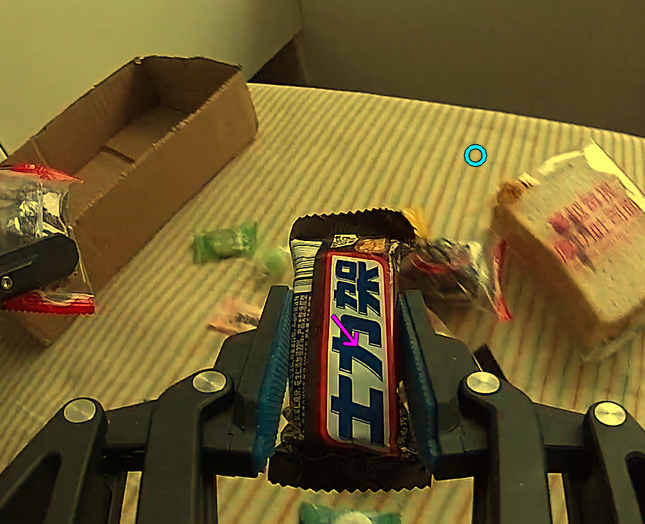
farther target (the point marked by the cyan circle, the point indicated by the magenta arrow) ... the point marked by the cyan circle
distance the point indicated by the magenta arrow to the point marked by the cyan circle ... 244 mm
